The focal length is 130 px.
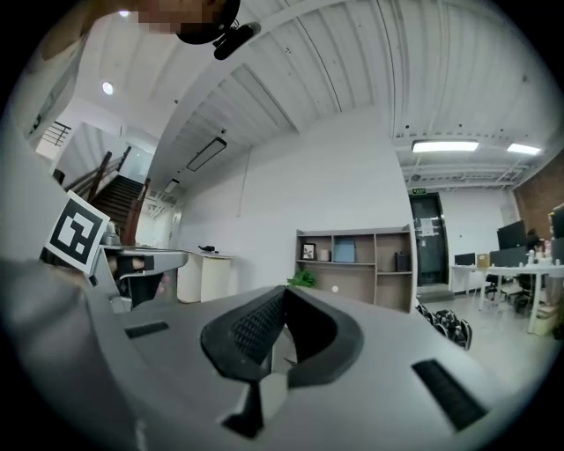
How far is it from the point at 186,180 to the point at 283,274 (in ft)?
13.02

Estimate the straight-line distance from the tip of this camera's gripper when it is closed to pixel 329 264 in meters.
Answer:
1.07

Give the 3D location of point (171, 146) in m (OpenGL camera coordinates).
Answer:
(-2.332, 1.523, -1.962)

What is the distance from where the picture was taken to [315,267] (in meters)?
1.11

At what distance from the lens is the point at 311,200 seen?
129.0cm

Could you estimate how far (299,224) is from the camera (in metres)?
1.30

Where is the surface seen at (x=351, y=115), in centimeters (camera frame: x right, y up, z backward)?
(79.4, 130.5, -127.6)

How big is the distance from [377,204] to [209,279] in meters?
1.69

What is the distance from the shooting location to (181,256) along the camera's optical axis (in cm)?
14.6

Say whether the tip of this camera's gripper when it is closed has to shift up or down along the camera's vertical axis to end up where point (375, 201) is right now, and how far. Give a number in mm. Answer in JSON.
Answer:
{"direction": "up", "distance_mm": 224}

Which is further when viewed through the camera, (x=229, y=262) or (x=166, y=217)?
(x=166, y=217)

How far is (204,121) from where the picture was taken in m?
1.55

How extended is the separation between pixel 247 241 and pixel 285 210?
654mm

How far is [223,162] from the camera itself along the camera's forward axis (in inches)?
102.31

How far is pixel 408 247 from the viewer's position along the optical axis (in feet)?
2.41

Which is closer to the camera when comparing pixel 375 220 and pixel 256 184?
pixel 375 220

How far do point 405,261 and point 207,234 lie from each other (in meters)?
2.75

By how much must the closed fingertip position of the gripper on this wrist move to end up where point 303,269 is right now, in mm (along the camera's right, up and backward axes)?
(162, -387, -1053)

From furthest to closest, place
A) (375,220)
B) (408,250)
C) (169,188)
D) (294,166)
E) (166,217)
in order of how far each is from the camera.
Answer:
(166,217) > (169,188) > (294,166) > (375,220) > (408,250)

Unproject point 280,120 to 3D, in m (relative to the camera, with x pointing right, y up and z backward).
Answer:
(-0.085, 1.466, -1.637)

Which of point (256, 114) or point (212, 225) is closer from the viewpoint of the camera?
point (256, 114)

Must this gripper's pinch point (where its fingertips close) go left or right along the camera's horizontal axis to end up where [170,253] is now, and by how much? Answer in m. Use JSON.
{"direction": "left", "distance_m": 0.135}

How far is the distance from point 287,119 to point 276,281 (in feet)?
6.89

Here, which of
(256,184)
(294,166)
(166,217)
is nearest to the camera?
(294,166)

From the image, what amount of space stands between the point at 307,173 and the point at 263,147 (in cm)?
104.9

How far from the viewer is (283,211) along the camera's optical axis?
1.44 meters

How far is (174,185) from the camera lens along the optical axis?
9.572 ft
